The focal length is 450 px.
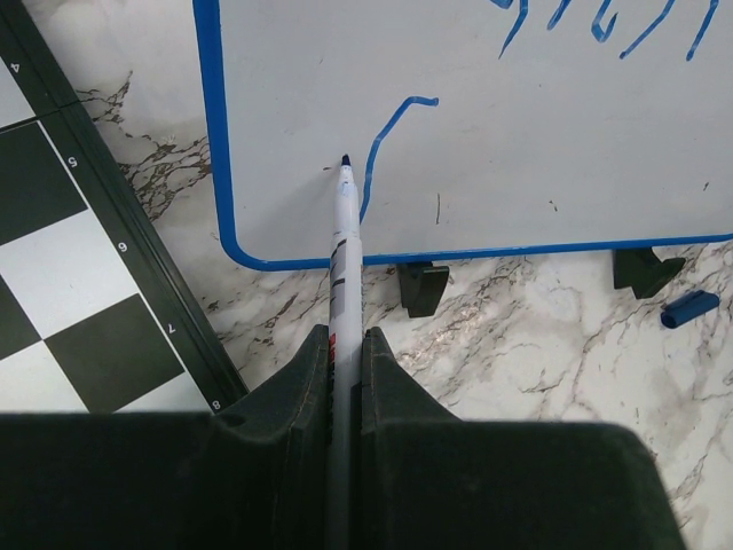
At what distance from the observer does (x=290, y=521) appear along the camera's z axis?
7.0cm

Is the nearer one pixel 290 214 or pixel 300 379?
pixel 300 379

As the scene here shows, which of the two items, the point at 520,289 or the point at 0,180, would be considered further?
the point at 520,289

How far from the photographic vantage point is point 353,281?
13.1 cm

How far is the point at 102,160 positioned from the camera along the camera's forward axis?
16.7cm

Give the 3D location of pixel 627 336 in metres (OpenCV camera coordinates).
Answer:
(0.161, 0.035, 0.278)

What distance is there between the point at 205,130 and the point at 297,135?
7.6 cm

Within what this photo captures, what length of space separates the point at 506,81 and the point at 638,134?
0.235 ft

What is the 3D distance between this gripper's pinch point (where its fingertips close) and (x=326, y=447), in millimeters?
46

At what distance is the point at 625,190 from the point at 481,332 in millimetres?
99

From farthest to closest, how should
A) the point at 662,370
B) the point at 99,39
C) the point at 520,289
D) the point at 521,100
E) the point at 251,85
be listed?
the point at 662,370 > the point at 520,289 > the point at 99,39 > the point at 521,100 > the point at 251,85

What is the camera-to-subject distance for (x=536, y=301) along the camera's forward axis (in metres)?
0.256

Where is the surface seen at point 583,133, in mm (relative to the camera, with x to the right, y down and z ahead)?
(83, -57, 173)

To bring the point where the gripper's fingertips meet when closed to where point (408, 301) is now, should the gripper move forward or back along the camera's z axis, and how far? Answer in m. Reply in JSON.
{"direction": "forward", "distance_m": 0.065}

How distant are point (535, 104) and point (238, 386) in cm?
15.6

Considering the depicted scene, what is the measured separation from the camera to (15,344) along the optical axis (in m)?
0.157

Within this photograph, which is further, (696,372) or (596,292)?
(696,372)

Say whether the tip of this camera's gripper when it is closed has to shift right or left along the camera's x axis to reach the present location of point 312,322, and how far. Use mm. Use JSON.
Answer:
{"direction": "left", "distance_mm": 21}

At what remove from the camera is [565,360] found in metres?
0.262

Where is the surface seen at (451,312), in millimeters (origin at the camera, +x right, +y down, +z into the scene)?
(44, 17, 238)

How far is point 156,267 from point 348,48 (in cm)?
10.8

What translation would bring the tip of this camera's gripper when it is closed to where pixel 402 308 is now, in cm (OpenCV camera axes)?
(2.3, -0.4, 8.0)

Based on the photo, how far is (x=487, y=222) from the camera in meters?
0.203

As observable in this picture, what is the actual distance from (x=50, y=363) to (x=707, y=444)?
0.378 m

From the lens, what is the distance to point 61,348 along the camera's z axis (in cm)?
16.1

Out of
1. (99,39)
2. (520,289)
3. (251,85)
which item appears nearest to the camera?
(251,85)

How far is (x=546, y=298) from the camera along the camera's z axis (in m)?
0.259
